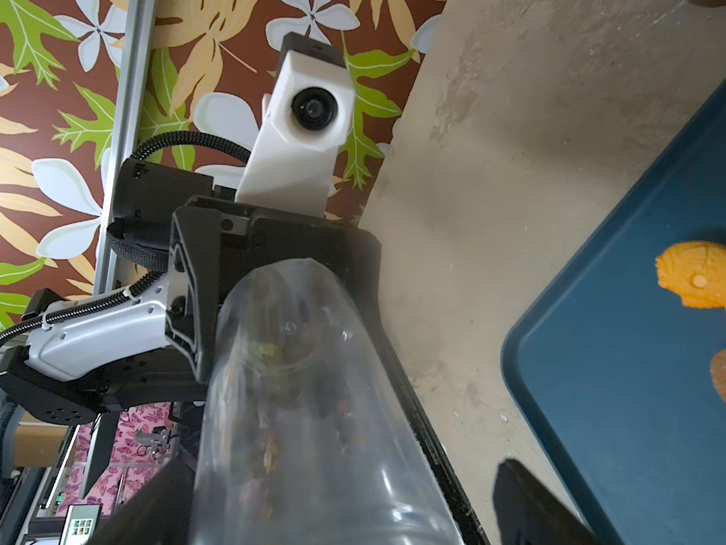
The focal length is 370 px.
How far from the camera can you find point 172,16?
51.2 cm

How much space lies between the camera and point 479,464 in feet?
1.190

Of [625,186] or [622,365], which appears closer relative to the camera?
[622,365]

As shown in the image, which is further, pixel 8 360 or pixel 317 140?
pixel 8 360

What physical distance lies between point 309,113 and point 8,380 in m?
0.365

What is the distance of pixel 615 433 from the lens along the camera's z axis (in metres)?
0.263

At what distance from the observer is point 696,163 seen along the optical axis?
251mm

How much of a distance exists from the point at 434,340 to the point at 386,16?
19.33 inches

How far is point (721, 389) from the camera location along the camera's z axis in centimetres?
21.4

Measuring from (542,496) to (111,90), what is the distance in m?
0.671

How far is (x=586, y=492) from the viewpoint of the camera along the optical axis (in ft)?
0.887

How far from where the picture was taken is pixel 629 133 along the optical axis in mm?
295

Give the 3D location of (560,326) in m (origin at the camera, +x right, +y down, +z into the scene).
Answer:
(0.158, 0.040, 0.312)

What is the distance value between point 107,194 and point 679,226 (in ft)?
2.245

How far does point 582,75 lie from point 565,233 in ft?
0.437

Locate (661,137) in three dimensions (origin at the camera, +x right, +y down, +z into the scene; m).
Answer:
(0.208, -0.088, 0.275)

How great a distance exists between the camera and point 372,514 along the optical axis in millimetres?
74

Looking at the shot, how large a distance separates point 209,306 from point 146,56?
530mm

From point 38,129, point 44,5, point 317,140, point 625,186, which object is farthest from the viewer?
point 38,129

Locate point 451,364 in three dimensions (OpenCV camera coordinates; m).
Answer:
(0.096, 0.094, 0.419)

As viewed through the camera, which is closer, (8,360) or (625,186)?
(625,186)

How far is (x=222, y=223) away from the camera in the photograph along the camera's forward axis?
0.188 m

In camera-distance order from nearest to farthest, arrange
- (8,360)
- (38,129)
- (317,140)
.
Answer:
(317,140) → (8,360) → (38,129)
